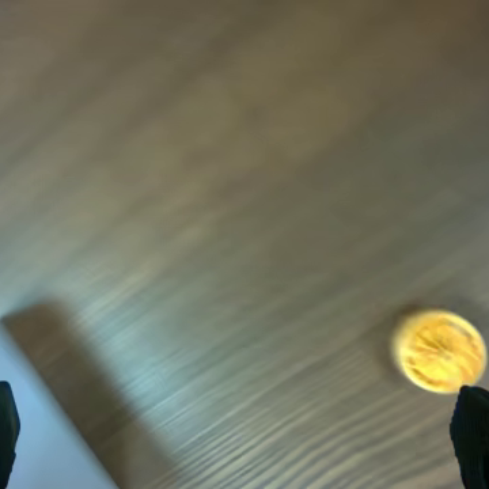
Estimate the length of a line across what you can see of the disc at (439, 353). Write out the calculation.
True span ≈ 5.2 cm
Opposite edges: (439, 310), (439, 393)
Span in the image = 393 - 310 = 83 px
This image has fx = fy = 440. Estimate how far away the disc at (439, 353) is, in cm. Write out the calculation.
Depth = focal length * true span / span in the image = 440 * 5.2 / 83 = 27.6 cm
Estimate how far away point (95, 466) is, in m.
0.355
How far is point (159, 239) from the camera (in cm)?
34.7
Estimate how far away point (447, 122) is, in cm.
30.0
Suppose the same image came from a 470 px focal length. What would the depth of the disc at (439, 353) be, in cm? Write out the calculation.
Depth = focal length * true span / span in the image = 470 * 5.2 / 83 = 29.4 cm
